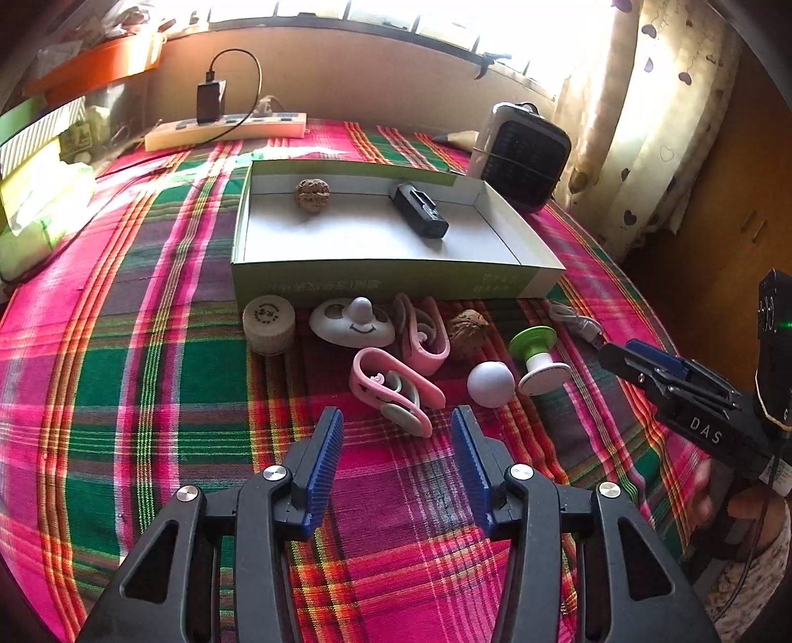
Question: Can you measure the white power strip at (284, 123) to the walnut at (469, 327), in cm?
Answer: 39.5 cm

